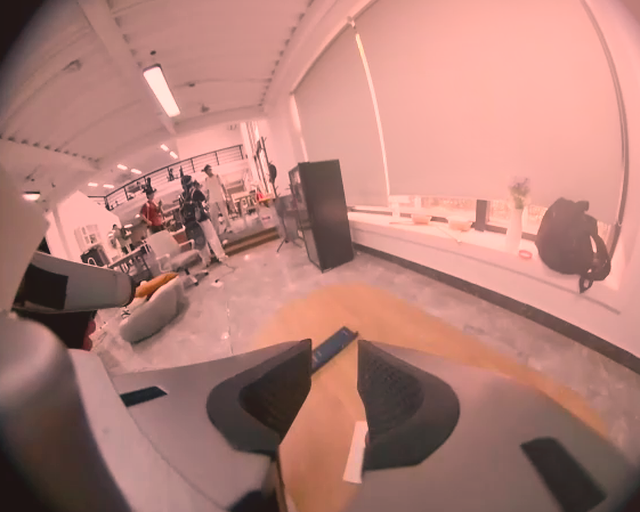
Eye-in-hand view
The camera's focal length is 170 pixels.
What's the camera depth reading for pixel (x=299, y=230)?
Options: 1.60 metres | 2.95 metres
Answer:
2.95 metres
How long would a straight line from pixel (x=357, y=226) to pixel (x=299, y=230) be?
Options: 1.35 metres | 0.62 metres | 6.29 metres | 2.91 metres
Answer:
1.35 metres
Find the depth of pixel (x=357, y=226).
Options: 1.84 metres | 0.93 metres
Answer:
1.84 metres
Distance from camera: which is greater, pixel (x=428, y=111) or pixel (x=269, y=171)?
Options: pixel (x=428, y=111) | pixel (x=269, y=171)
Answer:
pixel (x=269, y=171)
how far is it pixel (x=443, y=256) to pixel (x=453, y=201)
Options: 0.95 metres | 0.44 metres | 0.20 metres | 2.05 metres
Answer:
0.44 metres
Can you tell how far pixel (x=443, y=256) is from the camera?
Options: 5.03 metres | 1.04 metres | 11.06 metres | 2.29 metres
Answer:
1.04 metres
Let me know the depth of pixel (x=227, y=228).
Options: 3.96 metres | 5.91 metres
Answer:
3.96 metres
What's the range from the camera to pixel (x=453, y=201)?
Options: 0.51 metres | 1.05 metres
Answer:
1.05 metres
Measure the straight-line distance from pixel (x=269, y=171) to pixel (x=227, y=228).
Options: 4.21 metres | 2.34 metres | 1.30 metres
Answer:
2.34 metres
